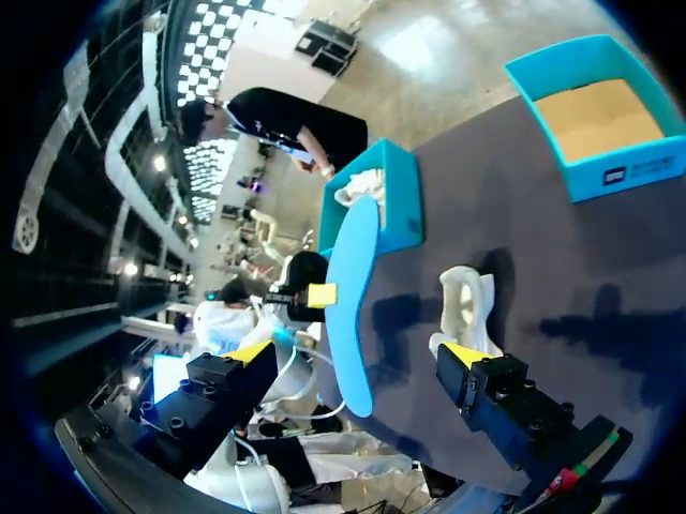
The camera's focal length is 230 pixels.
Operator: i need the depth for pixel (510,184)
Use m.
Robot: Approx. 0.400 m.
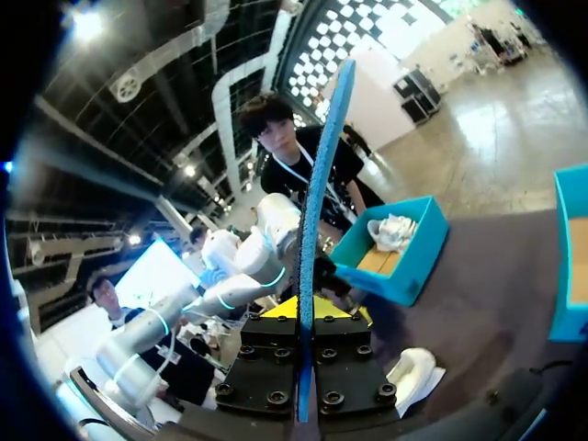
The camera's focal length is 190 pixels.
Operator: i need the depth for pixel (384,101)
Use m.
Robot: Approx. 4.444 m.
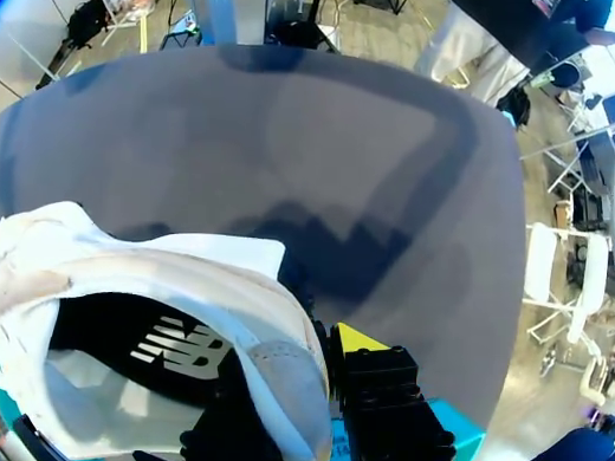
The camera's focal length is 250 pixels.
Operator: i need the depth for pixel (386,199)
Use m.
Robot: Approx. 0.366 m.
